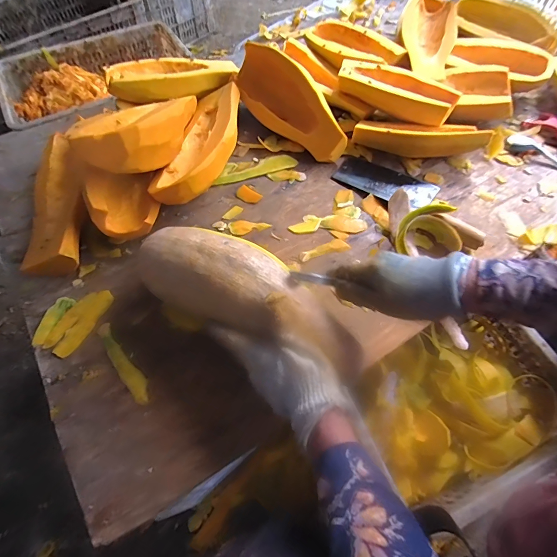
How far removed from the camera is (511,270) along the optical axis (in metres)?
0.310

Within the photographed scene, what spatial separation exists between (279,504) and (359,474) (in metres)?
0.443

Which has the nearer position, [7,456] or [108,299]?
[108,299]

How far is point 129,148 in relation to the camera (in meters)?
0.416

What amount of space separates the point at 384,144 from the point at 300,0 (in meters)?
1.648

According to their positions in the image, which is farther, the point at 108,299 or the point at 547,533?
the point at 108,299

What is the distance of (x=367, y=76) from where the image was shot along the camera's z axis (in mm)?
612

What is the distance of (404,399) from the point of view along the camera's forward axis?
590 millimetres

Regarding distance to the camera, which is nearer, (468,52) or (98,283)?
(98,283)

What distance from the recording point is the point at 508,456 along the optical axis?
50.9 centimetres

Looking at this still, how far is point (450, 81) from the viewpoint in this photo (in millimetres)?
672

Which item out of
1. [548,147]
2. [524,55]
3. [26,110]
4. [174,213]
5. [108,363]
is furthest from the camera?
[26,110]

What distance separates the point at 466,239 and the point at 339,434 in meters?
0.368

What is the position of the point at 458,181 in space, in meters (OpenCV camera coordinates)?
(0.322, -0.173, 0.600)

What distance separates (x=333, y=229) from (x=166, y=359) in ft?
1.039

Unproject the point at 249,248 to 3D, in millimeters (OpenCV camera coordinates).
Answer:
(-34, -35, 390)

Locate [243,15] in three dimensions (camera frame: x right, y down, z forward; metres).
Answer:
(-0.177, -1.348, 1.719)

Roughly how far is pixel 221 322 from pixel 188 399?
0.371 ft

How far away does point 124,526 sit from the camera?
13.74 inches

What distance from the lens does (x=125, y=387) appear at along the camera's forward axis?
0.418m

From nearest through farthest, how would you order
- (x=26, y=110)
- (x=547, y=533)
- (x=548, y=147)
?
(x=547, y=533) → (x=548, y=147) → (x=26, y=110)

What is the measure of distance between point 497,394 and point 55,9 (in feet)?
6.085

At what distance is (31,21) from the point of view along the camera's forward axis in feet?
4.113
